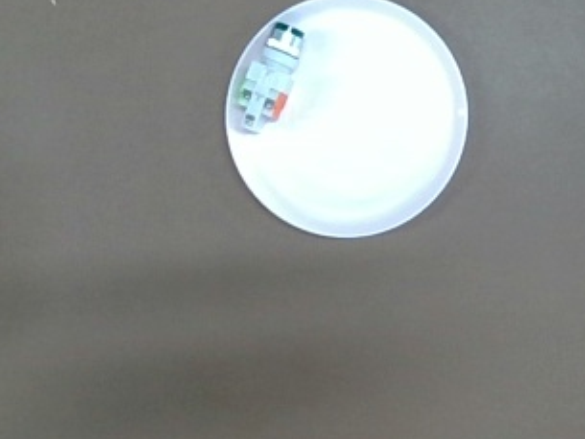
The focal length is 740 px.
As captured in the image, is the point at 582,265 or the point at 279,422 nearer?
the point at 582,265

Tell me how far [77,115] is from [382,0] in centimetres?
26.0

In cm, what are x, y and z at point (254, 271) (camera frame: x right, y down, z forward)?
(-3.0, 4.2, 60.6)

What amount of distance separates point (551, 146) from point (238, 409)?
0.33 metres

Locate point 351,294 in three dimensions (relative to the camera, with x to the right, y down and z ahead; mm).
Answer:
(49, 60, 598)

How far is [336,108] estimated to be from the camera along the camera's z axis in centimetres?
58.2

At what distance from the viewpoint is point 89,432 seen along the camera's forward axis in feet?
2.09

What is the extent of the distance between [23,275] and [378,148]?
31.1 cm

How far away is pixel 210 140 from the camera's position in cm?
59.9

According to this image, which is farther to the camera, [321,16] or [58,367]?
[58,367]

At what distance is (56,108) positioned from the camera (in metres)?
0.61

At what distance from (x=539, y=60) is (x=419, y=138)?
4.36 inches

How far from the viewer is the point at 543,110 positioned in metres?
0.56

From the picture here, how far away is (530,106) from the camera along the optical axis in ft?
1.86

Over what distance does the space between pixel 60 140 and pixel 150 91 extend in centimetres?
8.5

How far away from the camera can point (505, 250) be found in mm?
579

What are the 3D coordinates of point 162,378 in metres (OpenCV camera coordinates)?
(-0.107, 0.132, 0.625)

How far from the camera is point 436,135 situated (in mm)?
572

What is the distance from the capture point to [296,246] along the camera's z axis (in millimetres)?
600

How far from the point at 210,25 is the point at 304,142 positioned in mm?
118
